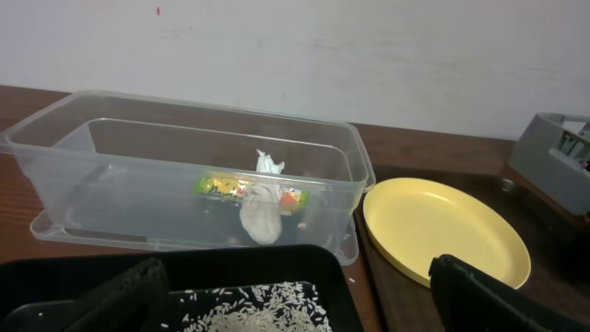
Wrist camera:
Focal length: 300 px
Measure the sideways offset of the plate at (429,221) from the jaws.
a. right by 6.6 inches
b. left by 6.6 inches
a
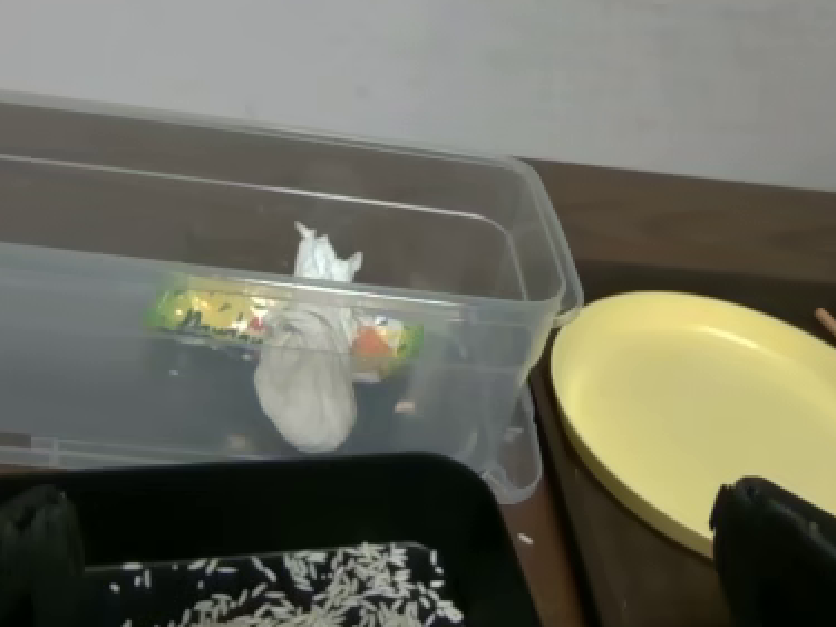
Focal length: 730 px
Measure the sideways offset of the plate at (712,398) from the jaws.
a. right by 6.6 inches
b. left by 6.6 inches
a
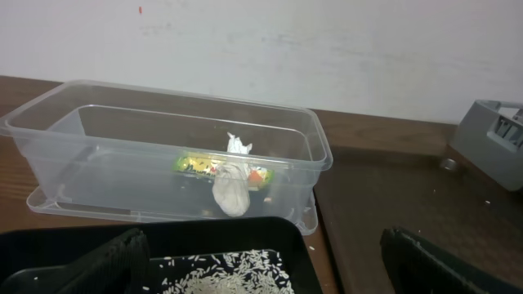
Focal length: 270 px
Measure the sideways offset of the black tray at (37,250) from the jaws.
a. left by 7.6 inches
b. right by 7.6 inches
a
